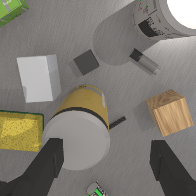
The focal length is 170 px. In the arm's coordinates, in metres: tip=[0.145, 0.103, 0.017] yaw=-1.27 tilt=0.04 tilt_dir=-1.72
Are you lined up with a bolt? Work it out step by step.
Bolt: at (117, 122)
Where the gripper would land: (106, 144)
Error right in the image ≈ 0.021 m
Error up in the image ≈ -0.031 m, ignoring height (the point only appears above the landing spot because of the viewpoint)
Image right, in the arm's axes = (cos(yaw), sin(yaw)) = (cos(-1.27), sin(-1.27)) = (0.296, -0.955)
Image up, in the arm's axes = (-sin(yaw), cos(yaw)) = (0.955, 0.296)
Move = error right × image right + error up × image up = 0.021 × (0.296, -0.955) + (-0.031) × (0.955, 0.296) = (-0.023, -0.029) m
New position = tip + move = (0.145, 0.103) + (-0.023, -0.029) = (0.122, 0.074) m
Distance to move = √((-0.023)² + (-0.029)²) = 0.037 m
Lined up (within 0.02 m)? 0.037 ≥ 0.02, so no
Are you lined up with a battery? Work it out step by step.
Battery: at (144, 61)
Where the gripper would land: (106, 144)
Error right in the image ≈ 0.058 m
Error up in the image ≈ 0.069 m
Image right, in the arm's axes = (cos(yaw), sin(yaw)) = (cos(-1.27), sin(-1.27)) = (0.296, -0.955)
Image up, in the arm's axes = (-sin(yaw), cos(yaw)) = (0.955, 0.296)
Move = error right × image right + error up × image up = 0.058 × (0.296, -0.955) + 0.069 × (0.955, 0.296) = (0.083, -0.035) m
New position = tip + move = (0.145, 0.103) + (0.083, -0.035) = (0.228, 0.068) m
Distance to move = √(0.083² + (-0.035)²) = 0.090 m
Lined up (within 0.02 m)? 0.090 ≥ 0.02, so no
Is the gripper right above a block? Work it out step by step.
Block: at (86, 62)
Where the gripper would land: (106, 144)
Error right in the image ≈ -0.025 m
Error up in the image ≈ 0.068 m
Image right, in the arm's axes = (cos(yaw), sin(yaw)) = (cos(-1.27), sin(-1.27)) = (0.296, -0.955)
Image up, in the arm's axes = (-sin(yaw), cos(yaw)) = (0.955, 0.296)
Move = error right × image right + error up × image up = -0.025 × (0.296, -0.955) + 0.068 × (0.955, 0.296) = (0.058, 0.044) m
New position = tip + move = (0.145, 0.103) + (0.058, 0.044) = (0.203, 0.147) m
Distance to move = √(0.058² + 0.044²) = 0.073 m
Lined up (within 0.02 m)? 0.073 ≥ 0.02, so no
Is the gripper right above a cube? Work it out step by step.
Cube: at (169, 112)
Where the gripper would land: (106, 144)
Error right in the image ≈ 0.090 m
Error up in the image ≈ 0.003 m
Image right, in the arm's axes = (cos(yaw), sin(yaw)) = (cos(-1.27), sin(-1.27)) = (0.296, -0.955)
Image up, in the arm's axes = (-sin(yaw), cos(yaw)) = (0.955, 0.296)
Move = error right × image right + error up × image up = 0.090 × (0.296, -0.955) + 0.003 × (0.955, 0.296) = (0.030, -0.085) m
New position = tip + move = (0.145, 0.103) + (0.030, -0.085) = (0.175, 0.018) m
Distance to move = √(0.030² + (-0.085)²) = 0.090 m
Lined up (within 0.02 m)? 0.090 ≥ 0.02, so no
